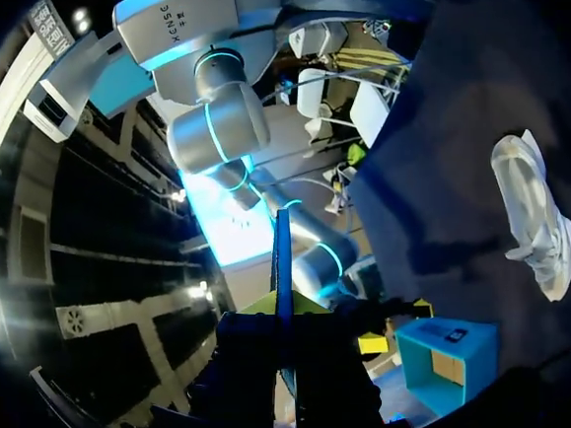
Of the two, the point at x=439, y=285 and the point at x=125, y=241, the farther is the point at x=125, y=241.
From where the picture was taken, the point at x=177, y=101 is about 468 millimetres away.
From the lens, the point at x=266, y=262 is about 2292 millimetres away.
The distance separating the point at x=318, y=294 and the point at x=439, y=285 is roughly 399 millimetres.
